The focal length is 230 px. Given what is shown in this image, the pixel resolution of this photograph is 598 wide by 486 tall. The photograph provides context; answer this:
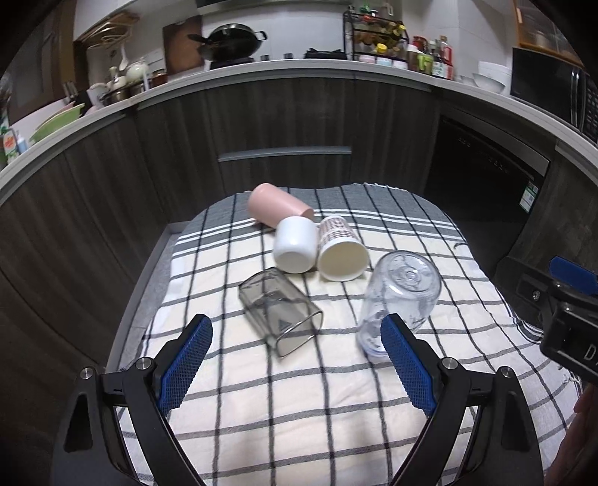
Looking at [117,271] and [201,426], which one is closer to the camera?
[201,426]

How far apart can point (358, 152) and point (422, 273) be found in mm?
891

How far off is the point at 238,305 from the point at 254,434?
0.581ft

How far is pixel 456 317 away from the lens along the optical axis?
0.885 feet

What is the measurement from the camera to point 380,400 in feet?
0.674

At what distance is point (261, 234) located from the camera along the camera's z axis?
42.0 centimetres

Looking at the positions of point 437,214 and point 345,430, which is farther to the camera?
point 437,214

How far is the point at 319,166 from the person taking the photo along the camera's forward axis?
97.1cm

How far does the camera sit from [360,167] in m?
0.974

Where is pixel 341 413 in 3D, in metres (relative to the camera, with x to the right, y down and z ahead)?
(0.049, 0.172, 0.199)

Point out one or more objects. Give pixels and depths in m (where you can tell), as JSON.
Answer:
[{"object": "smoky grey square cup", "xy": [280, 312], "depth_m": 0.239}, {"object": "wok", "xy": [232, 39]}, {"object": "cream patterned cup", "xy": [342, 252], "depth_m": 0.306}, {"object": "pink cup", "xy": [278, 206], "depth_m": 0.383}, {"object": "spice rack", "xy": [378, 33]}, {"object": "clear cup", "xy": [400, 295]}]

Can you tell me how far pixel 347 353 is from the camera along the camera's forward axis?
0.254 meters

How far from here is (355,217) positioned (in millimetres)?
448

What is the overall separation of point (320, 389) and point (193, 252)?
1.033 ft

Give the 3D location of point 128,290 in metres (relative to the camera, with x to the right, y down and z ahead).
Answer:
(-0.710, 0.155, 0.771)

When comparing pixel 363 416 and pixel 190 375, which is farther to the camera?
pixel 363 416

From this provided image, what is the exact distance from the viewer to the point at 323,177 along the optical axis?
1.013m

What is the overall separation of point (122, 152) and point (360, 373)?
1096 mm
